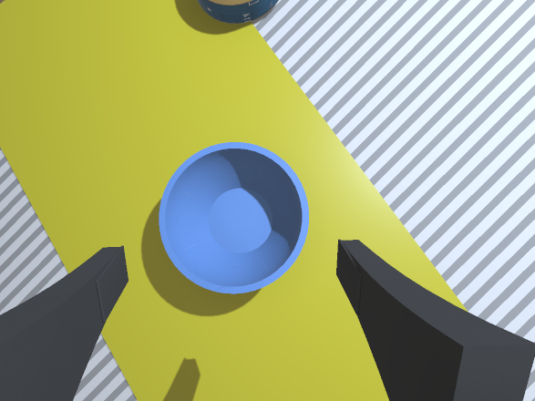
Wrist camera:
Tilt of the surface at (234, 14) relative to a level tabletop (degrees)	90
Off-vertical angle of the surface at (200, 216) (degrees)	37
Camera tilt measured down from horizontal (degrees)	82
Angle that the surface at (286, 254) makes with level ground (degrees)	67
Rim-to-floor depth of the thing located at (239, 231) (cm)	4.2
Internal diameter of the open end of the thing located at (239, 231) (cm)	10.2
